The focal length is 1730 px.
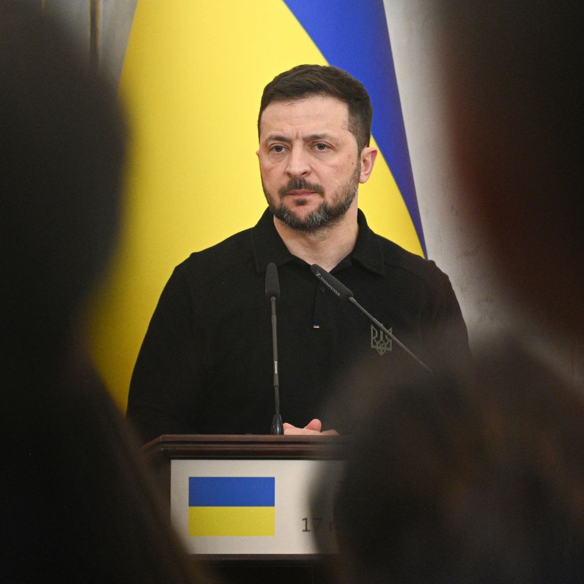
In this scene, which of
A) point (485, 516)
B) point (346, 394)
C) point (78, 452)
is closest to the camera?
point (78, 452)

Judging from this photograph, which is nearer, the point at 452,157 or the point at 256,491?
the point at 256,491

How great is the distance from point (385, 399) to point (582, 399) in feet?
0.83

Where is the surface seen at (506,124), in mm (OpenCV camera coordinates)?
(694, -542, 5602)

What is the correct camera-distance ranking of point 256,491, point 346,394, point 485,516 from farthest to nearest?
point 346,394
point 256,491
point 485,516

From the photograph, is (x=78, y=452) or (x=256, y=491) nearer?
(x=78, y=452)

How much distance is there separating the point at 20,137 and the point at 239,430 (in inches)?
172

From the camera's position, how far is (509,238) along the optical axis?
5539mm

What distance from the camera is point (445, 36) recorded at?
572 cm

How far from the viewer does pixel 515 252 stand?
5523 millimetres

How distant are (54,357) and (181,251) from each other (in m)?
4.78

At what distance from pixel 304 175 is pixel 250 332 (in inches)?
20.9

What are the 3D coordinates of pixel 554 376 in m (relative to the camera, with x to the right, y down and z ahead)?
(0.22, 0.07, 1.44)

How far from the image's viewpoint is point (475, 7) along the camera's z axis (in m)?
5.72

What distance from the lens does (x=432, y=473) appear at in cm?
115

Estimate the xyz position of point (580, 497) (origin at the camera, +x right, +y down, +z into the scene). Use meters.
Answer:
(0.21, 0.15, 1.27)

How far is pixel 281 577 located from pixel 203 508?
305 millimetres

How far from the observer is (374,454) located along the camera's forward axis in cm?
112

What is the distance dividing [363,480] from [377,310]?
160 inches

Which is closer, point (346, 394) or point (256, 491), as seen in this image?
point (256, 491)

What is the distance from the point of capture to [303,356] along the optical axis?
5.11m

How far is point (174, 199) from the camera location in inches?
209

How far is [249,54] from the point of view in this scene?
5484mm
